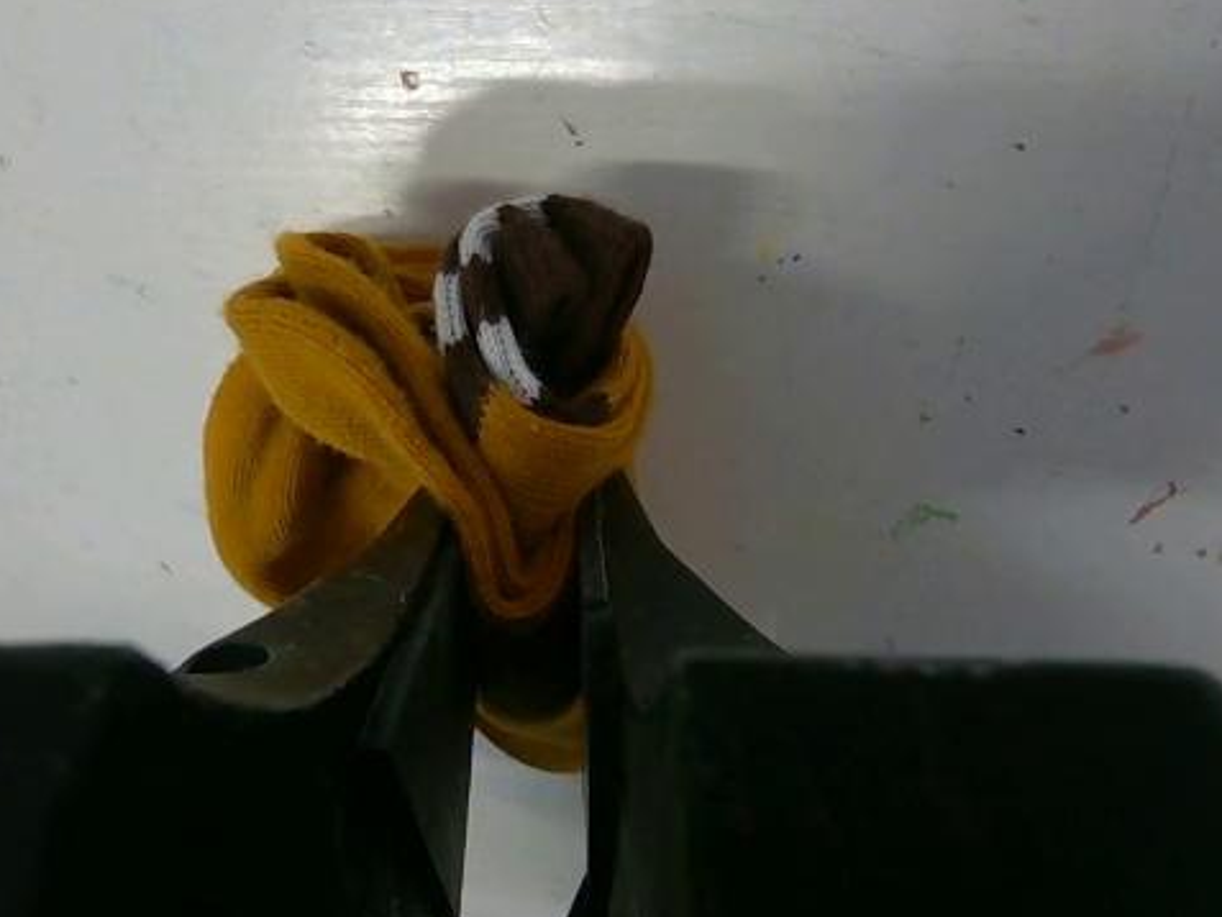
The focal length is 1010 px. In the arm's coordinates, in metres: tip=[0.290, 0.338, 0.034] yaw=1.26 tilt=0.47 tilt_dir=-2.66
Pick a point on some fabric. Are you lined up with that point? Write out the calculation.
Fabric: at (475, 370)
Spot straight below the gripper: (585, 399)
Gap right in the image ≈ -0.001 m
Gap up in the image ≈ 0.027 m
Image right, in the arm's axes = (cos(yaw), sin(yaw)) = (cos(1.26), sin(1.26)) = (0.306, 0.952)
Image up, in the arm's axes = (-sin(yaw), cos(yaw)) = (-0.952, 0.306)
Move = gap right × image right + gap up × image up = -0.001 × (0.306, 0.952) + 0.027 × (-0.952, 0.306) = (-0.026, 0.007) m
New position = tip + move = (0.290, 0.338) + (-0.026, 0.007) = (0.264, 0.345) m
Length of the move = √((-0.026)² + 0.007²) = 0.027 m
Lined up (within 0.02 m)? 0.027 ≥ 0.02, so no
